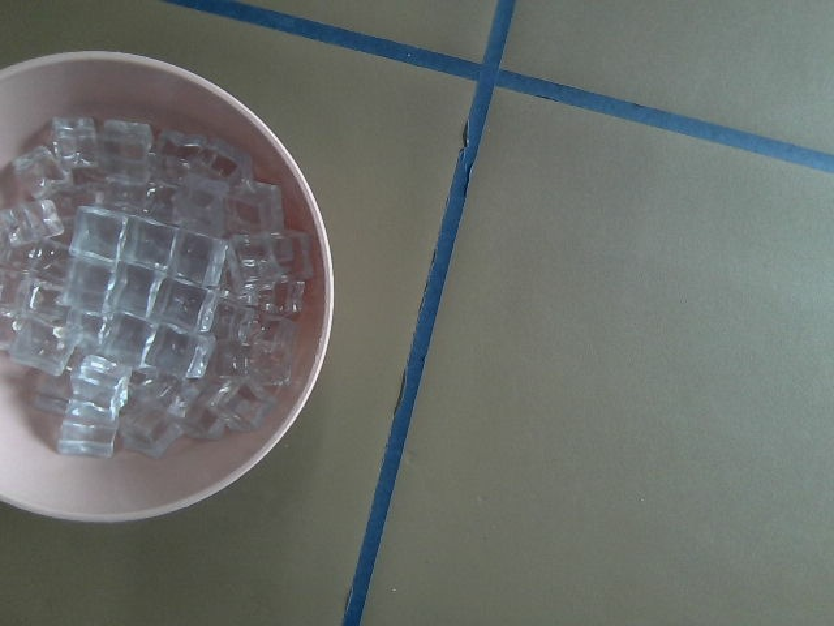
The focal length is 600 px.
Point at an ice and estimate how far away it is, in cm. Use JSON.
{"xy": [39, 172], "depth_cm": 29.8}
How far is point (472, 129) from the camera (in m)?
0.350
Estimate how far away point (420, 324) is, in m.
0.353
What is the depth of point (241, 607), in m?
0.358
